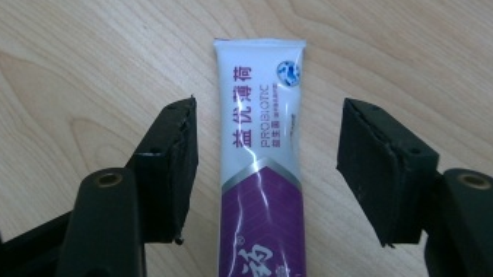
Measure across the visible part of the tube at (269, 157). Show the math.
True span: about 3.3 cm
Edges: (221, 158), (297, 157)
Apparent span = sqrt((297 - 221)^2 + (158 - 157)^2) = 76 px
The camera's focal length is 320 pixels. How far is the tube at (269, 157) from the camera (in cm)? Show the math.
Depth = focal length * true span / apparent span = 320 * 3.3 / 76 = 13.9 cm
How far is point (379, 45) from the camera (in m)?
0.168
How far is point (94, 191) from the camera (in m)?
0.064
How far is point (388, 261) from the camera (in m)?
0.138
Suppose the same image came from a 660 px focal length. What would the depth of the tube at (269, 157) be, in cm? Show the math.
Depth = focal length * true span / apparent span = 660 * 3.3 / 76 = 28.7 cm
